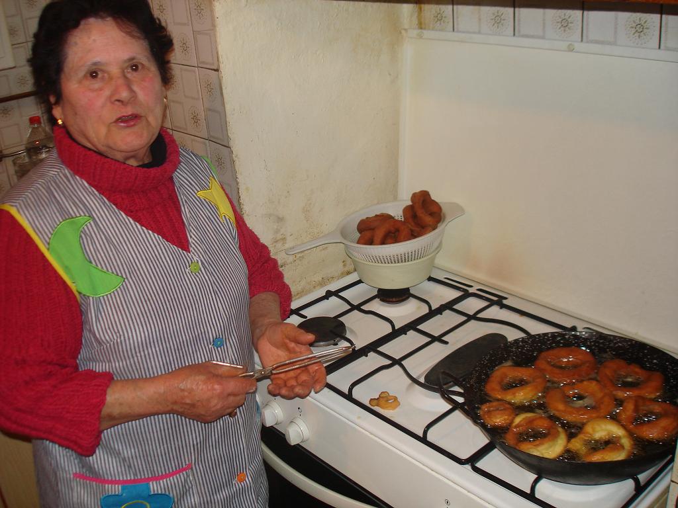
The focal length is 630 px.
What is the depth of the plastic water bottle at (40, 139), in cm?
158.5
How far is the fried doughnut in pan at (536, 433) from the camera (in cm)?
88.0
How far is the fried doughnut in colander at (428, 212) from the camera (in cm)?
134.7
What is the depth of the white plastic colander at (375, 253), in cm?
130.0
